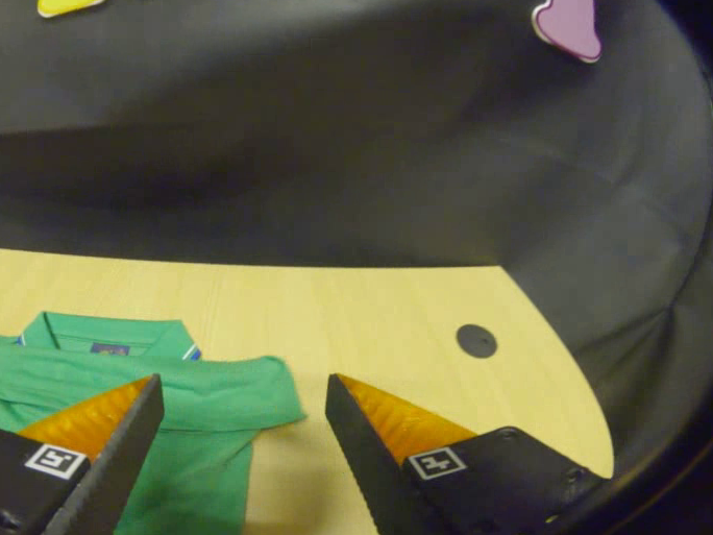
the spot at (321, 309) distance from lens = 340mm
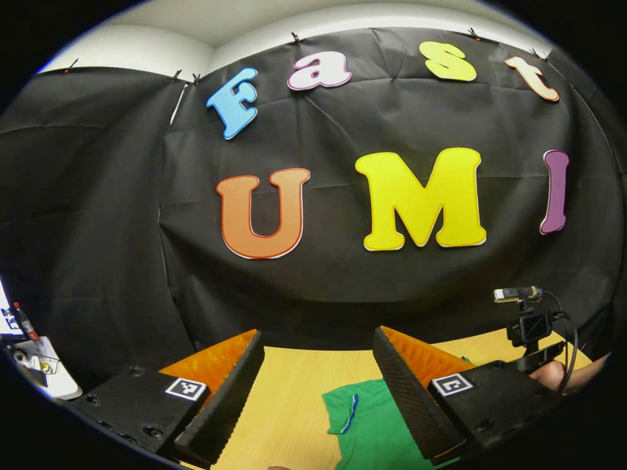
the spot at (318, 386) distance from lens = 345mm
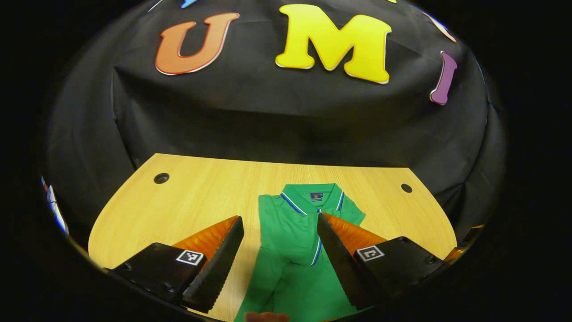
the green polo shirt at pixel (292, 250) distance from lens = 219mm
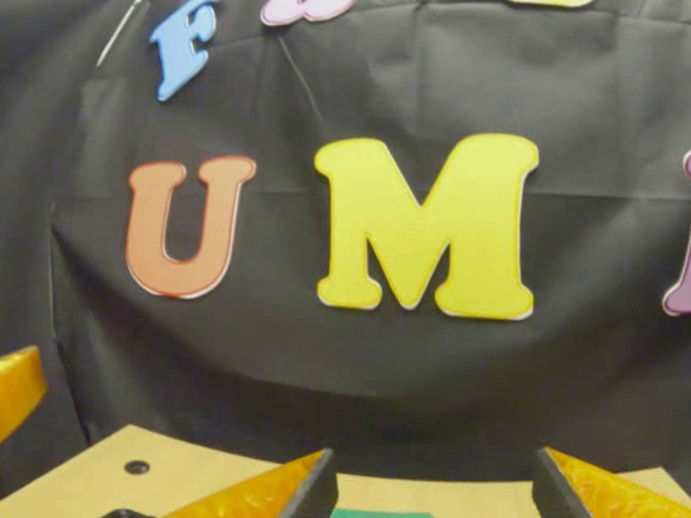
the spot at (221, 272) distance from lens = 717mm
